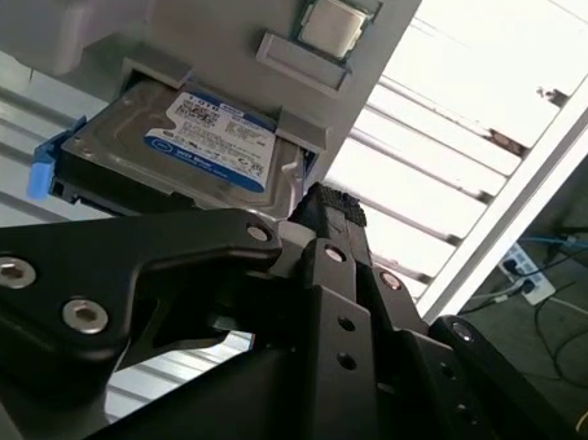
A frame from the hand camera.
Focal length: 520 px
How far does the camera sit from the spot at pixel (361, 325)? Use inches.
3.9 in

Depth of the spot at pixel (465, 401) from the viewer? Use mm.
89 mm

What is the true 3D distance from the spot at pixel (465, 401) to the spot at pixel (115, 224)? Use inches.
2.8 in

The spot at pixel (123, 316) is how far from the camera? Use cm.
7.7 cm

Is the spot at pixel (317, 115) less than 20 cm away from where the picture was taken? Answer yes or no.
No

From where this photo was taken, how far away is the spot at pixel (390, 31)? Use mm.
312 mm

